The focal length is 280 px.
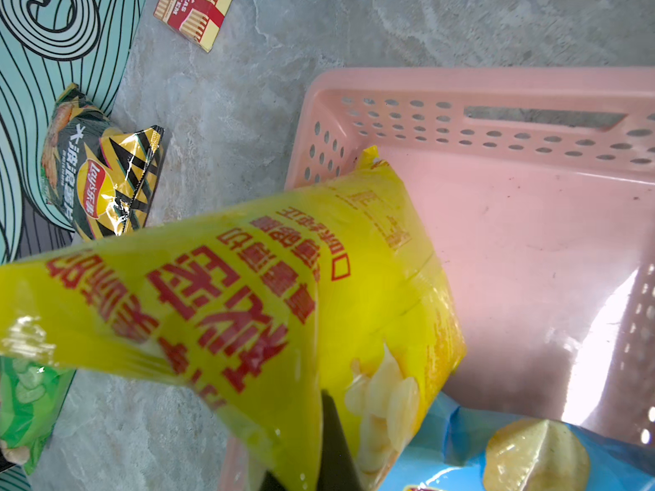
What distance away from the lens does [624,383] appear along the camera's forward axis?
7.18 inches

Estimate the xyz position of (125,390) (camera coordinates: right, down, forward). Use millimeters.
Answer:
(-276, 185, 364)

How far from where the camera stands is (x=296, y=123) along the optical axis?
282 millimetres

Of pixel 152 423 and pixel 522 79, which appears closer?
pixel 522 79

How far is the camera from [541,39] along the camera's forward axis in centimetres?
20.8

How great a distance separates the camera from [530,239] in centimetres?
20.2

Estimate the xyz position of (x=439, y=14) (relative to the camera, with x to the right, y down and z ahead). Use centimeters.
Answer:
(8.7, -17.1, 23.4)

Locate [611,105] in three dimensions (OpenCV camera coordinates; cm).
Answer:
(12.1, -5.6, 13.1)

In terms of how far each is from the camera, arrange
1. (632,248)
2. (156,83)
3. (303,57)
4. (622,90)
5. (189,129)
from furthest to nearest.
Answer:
1. (156,83)
2. (189,129)
3. (303,57)
4. (632,248)
5. (622,90)

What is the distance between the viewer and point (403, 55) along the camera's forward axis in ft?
0.80

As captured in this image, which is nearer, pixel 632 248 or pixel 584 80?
pixel 584 80

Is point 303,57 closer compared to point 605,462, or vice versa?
point 605,462

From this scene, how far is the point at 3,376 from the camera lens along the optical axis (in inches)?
14.07

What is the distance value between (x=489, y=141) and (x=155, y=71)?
1.323 ft

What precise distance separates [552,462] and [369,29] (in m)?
0.31

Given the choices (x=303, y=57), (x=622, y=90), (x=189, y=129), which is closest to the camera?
(x=622, y=90)

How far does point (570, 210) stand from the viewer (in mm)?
195

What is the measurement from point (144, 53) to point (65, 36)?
0.316 ft

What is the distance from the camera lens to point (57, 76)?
14.14 inches

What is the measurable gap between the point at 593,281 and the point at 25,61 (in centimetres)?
61.0

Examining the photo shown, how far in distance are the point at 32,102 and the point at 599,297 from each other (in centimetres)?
62.0

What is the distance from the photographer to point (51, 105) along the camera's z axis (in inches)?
14.44

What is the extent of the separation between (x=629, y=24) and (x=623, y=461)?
0.23 m
